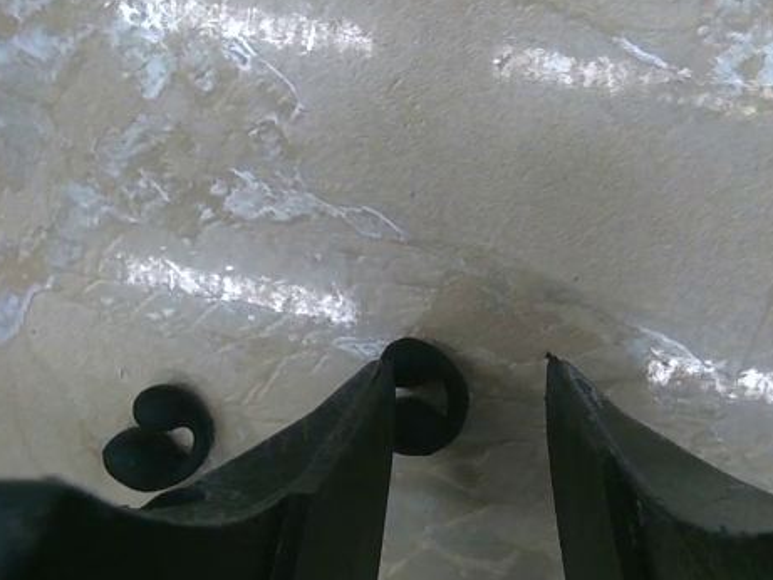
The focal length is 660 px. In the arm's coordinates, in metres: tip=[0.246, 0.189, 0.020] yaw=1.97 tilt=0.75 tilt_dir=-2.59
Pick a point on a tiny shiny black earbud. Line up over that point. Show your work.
Tiny shiny black earbud: pixel (145, 456)
Where the gripper would land: (475, 364)
Error right in the picture ≈ -0.083 m
Error up in the picture ≈ -0.025 m
Picture right, in the arm's axes = (cos(yaw), sin(yaw)) = (cos(1.97), sin(1.97)) = (-0.389, 0.921)
Picture up, in the arm's axes = (-sin(yaw), cos(yaw)) = (-0.921, -0.389)
Move = error right · picture right + error up · picture up = -0.083 · (-0.389, 0.921) + (-0.025) · (-0.921, -0.389) = (0.055, -0.067) m
New position = tip + move = (0.246, 0.189) + (0.055, -0.067) = (0.301, 0.122) m
Length of the move = √(0.055² + (-0.067)²) = 0.087 m
Lined up before moving (within 0.02 m)? 0.087 ≥ 0.02, so no
